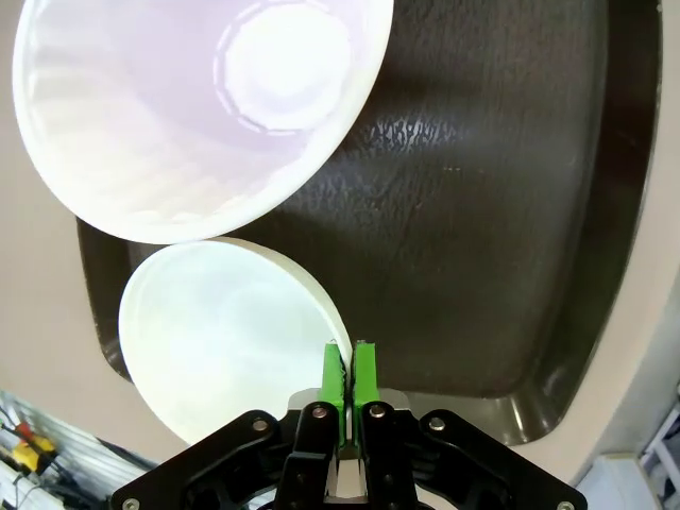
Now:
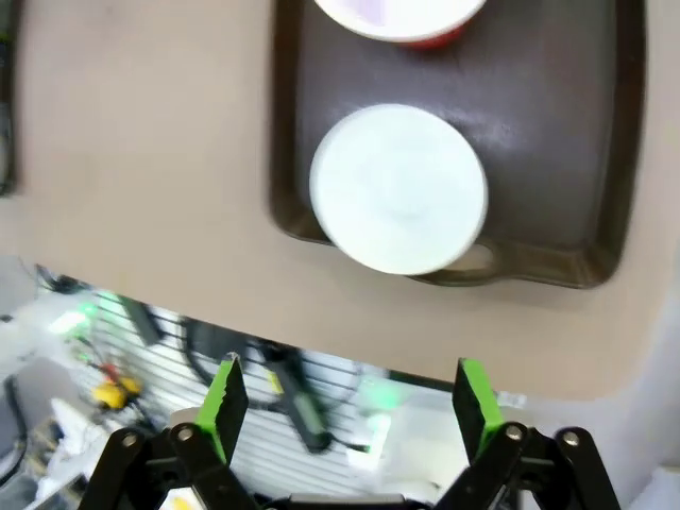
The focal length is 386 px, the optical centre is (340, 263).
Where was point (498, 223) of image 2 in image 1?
[399, 371]
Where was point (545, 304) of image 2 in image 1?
hidden
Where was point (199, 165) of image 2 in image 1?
[31, 275]
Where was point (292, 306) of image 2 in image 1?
[162, 434]
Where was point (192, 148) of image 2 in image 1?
[20, 254]
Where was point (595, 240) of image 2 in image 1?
[533, 382]
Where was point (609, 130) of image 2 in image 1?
[573, 242]
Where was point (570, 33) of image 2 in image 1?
[530, 88]
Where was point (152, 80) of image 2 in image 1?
out of view
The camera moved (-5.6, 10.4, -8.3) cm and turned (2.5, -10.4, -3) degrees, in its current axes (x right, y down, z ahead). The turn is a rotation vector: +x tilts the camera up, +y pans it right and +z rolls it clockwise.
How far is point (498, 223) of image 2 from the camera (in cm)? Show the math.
Same point in image 1: (399, 371)
Lens distortion: too large to triangulate
Depth ≈ 28.4 cm
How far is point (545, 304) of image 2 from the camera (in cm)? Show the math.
Same point in image 1: hidden, so can't triangulate
Depth ≈ 29.6 cm
